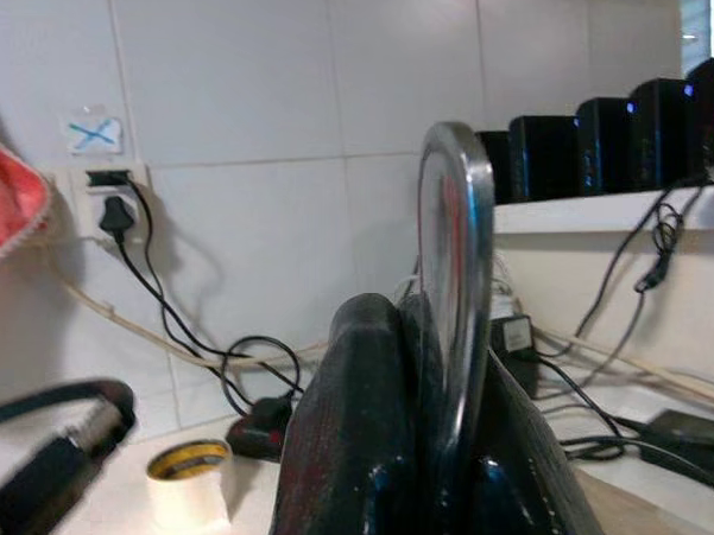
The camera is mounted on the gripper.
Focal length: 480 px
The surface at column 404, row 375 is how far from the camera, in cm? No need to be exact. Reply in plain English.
Somewhere near 7 centimetres.
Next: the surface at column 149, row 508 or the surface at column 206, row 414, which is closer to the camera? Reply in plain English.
It looks like the surface at column 149, row 508 is nearer.
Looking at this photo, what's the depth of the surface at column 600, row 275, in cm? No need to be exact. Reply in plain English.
Roughly 52 centimetres from the viewpoint.
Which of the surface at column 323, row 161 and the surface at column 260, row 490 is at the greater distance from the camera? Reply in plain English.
Farther: the surface at column 323, row 161
